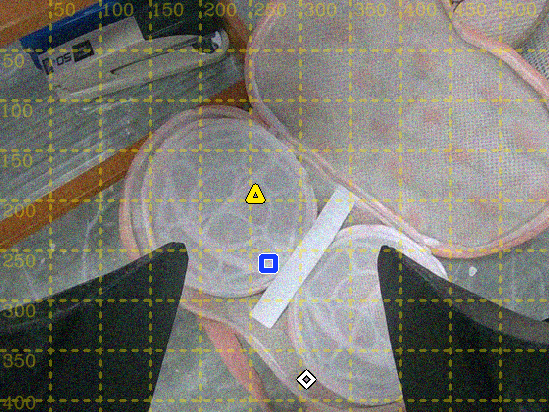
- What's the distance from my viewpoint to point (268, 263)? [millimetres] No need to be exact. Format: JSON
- {"result_mm": 329}
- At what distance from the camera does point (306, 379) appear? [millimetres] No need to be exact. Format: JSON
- {"result_mm": 311}
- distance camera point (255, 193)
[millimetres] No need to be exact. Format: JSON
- {"result_mm": 333}
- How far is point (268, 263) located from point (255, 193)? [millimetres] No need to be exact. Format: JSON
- {"result_mm": 63}
